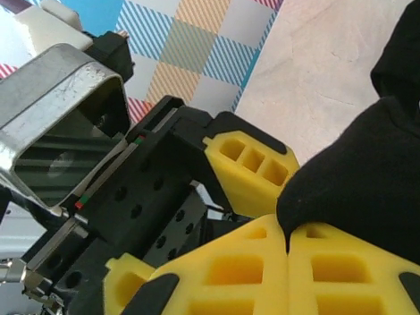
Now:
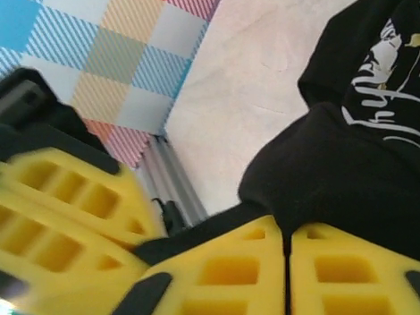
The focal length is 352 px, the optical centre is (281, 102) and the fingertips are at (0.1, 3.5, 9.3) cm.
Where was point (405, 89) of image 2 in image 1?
out of view
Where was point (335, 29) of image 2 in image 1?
[414, 16]
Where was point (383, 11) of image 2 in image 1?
out of view
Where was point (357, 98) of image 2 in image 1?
out of view
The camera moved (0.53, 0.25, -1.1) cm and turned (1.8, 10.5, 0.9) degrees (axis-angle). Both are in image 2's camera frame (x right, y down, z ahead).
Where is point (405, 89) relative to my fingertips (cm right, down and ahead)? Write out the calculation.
Same point in image 1: out of view, so can't triangulate
Depth ≈ 23.4 cm
Right of the camera = (x - centre x) · depth / focal length = (405 - 281) · 23.4 / 352 = 8.2 cm
Down from the camera = (y - centre y) · depth / focal length = (89 - 102) · 23.4 / 352 = -0.9 cm
From the fingertips = (right, down, depth) - fingertips = (8.2, -0.9, 23.4) - (0.1, 3.5, 9.3) = (8.1, -4.4, 14.1) cm
Would closing now pinch that exact spot? no
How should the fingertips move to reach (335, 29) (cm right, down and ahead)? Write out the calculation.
Same point in image 1: (414, 16)
Lens distortion: small
Without the rotation = (414, 16) rotated by (-1.8, -10.5, -0.9) degrees = (342, 30)
Disparity in x = 342 - 335 = 7 px, too small to triangulate
Depth ≈ 32.9 cm
Right of the camera = (x - centre x) · depth / focal length = (335 - 281) · 32.9 / 352 = 5.0 cm
Down from the camera = (y - centre y) · depth / focal length = (29 - 102) · 32.9 / 352 = -6.8 cm
From the fingertips = (right, down, depth) - fingertips = (5.0, -6.8, 32.9) - (0.1, 3.5, 9.3) = (4.9, -10.3, 23.6) cm
Would closing now pinch that exact spot? no
